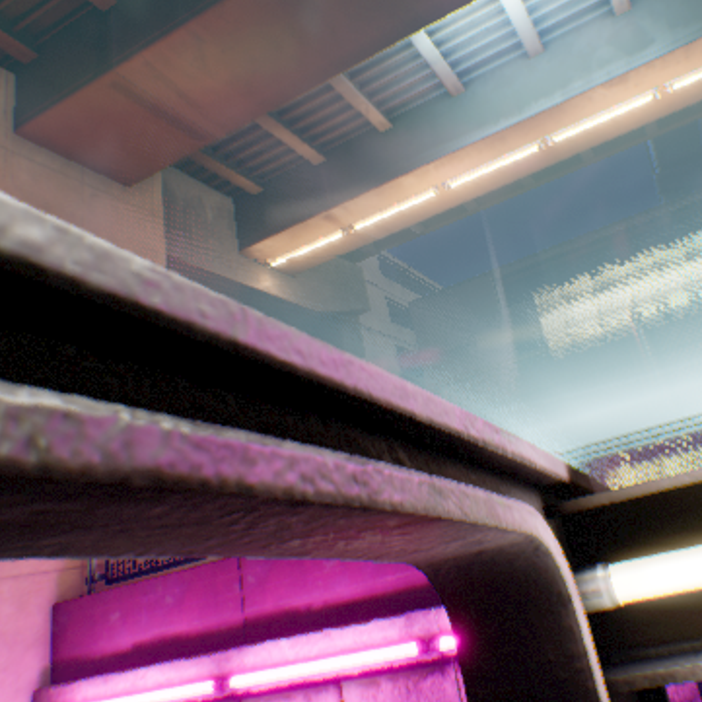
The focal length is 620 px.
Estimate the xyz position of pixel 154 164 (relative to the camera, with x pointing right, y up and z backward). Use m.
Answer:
(-3.40, 3.36, -11.28)

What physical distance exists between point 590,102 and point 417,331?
764 inches

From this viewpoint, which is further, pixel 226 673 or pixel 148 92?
pixel 148 92

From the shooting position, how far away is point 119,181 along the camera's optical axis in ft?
38.2

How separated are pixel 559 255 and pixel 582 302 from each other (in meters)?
2.54

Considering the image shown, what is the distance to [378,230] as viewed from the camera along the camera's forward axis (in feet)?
48.7

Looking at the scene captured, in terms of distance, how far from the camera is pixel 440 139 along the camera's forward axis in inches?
486

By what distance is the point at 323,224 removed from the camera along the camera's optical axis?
14.2 metres

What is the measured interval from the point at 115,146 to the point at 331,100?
4305 millimetres

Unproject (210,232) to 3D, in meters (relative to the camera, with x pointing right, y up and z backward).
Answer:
(-3.00, 2.69, -14.07)

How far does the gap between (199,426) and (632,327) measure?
5.92 metres

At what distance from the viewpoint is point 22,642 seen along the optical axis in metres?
8.33

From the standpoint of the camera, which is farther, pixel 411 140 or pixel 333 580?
pixel 411 140

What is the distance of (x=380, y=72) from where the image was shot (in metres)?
11.9

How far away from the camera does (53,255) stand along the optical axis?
50 centimetres

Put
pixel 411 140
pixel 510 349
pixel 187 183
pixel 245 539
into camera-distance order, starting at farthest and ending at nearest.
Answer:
1. pixel 510 349
2. pixel 187 183
3. pixel 411 140
4. pixel 245 539

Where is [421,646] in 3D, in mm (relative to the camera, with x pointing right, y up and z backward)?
(647, -2506, -5668)

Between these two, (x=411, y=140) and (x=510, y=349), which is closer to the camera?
(x=411, y=140)

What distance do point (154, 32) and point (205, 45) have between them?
2.33 feet

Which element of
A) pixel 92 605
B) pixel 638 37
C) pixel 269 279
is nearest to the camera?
pixel 92 605

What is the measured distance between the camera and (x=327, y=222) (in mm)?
14120

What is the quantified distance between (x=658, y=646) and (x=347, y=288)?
1743 centimetres

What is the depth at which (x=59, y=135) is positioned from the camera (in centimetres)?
1026
